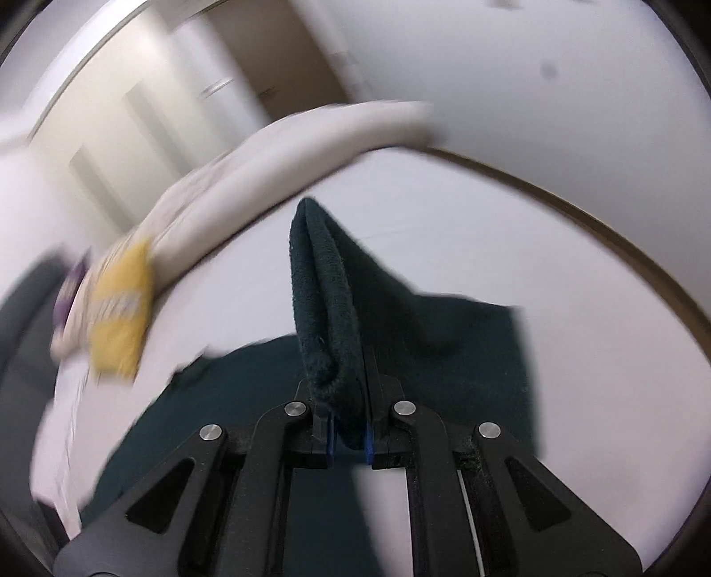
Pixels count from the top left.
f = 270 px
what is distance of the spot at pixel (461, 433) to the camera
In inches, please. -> 2.8 inches
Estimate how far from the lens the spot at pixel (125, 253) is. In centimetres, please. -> 71.4 centimetres
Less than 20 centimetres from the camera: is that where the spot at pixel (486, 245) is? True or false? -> false
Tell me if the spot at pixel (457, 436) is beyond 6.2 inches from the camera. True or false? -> false
